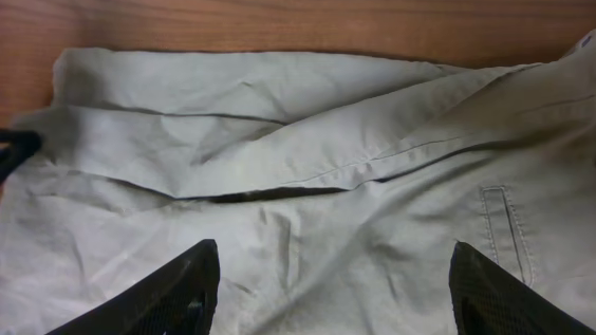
remaining fingertip advance to the pocket at column 503, row 225 ... 11.1 centimeters
the pocket at column 503, row 225 left/right of gripper ... Right
